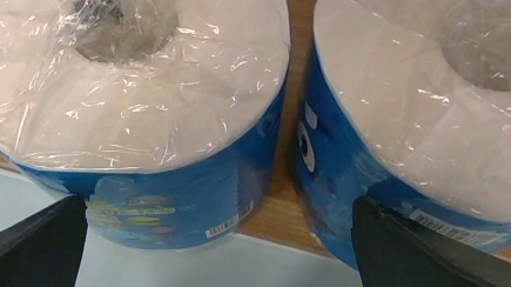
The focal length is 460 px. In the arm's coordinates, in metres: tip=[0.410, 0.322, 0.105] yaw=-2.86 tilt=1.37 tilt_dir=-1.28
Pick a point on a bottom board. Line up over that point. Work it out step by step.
Bottom board: pixel (278, 222)
Where the gripper would land: (228, 270)
Error right in the image ≈ 0.025 m
Error up in the image ≈ 0.021 m
Image right, in the arm's axes = (cos(yaw), sin(yaw)) = (cos(-2.86), sin(-2.86)) = (-0.961, -0.278)
Image up, in the arm's axes = (-sin(yaw), cos(yaw)) = (0.278, -0.961)
Move = error right * image right + error up * image up = 0.025 * (-0.961, -0.278) + 0.021 * (0.278, -0.961) = (-0.018, -0.027) m
New position = tip + move = (0.410, 0.322) + (-0.018, -0.027) = (0.392, 0.295) m
Distance to move = sqrt((-0.018)^2 + (-0.027)^2) = 0.032 m
Lined up already (within 0.02 m)? 0.032 >= 0.02, so no
